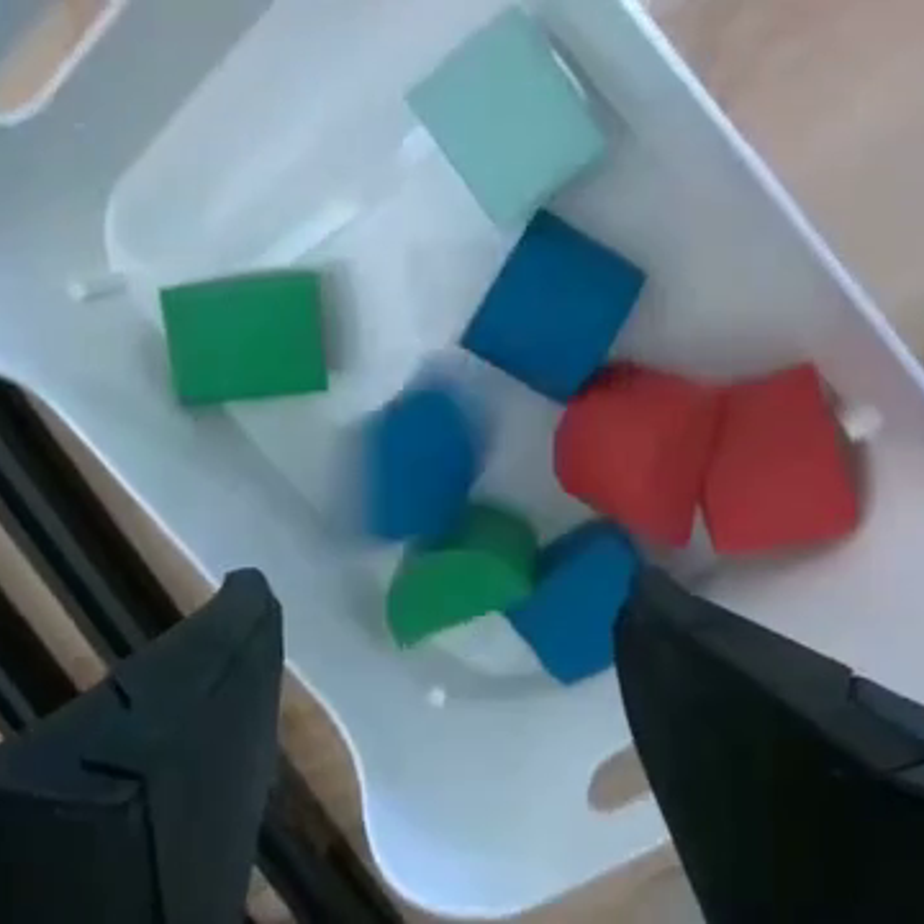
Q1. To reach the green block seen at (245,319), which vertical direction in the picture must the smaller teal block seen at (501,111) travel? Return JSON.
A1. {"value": "down"}

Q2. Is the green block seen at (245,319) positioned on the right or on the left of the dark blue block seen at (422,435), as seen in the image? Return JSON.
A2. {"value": "left"}

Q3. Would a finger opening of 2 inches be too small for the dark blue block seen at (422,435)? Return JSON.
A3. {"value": false}

